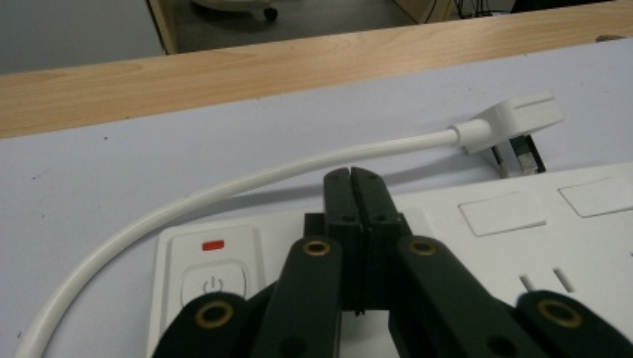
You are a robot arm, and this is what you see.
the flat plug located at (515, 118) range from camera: 5.6 in.
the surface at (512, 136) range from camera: 5.8 in.
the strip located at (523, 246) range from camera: 4.4 in.
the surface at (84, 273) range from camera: 4.6 in.
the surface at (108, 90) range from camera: 8.9 in.
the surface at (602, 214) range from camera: 4.8 in.
